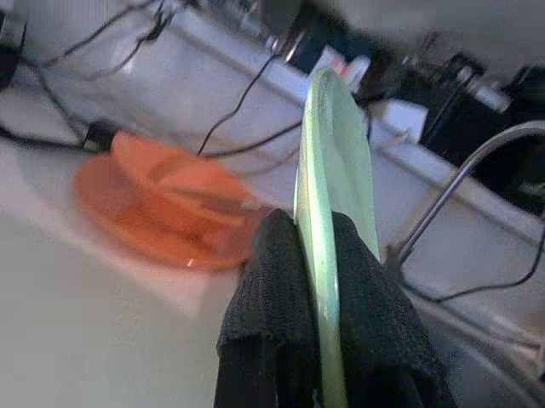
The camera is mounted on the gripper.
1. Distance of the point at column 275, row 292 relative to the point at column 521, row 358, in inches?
30.7 inches
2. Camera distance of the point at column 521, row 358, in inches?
25.0 inches
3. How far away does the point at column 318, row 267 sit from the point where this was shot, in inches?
2.6 inches
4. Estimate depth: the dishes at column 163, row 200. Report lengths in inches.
12.6 inches
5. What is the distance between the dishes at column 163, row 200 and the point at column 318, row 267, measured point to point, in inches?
11.0 inches
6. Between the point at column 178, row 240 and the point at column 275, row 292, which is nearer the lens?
The point at column 275, row 292
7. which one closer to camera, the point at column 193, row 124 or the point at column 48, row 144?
The point at column 48, row 144
